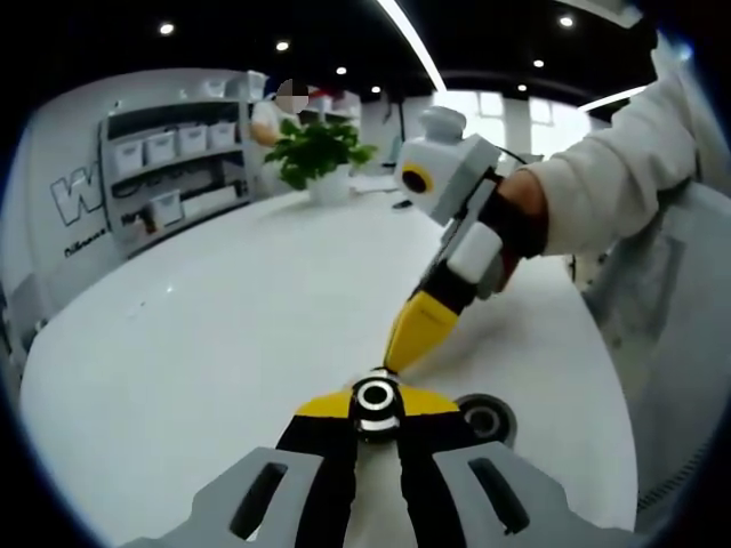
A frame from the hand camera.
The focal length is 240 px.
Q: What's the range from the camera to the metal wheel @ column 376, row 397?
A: Looks like 11.2 cm.
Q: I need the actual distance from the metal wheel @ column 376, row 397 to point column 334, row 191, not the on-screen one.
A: Roughly 73.5 cm.
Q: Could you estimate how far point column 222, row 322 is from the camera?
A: About 22.0 cm from the camera.
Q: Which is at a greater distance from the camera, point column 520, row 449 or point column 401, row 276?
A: It's point column 401, row 276.
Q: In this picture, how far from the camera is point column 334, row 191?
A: I'd say 74.6 cm.
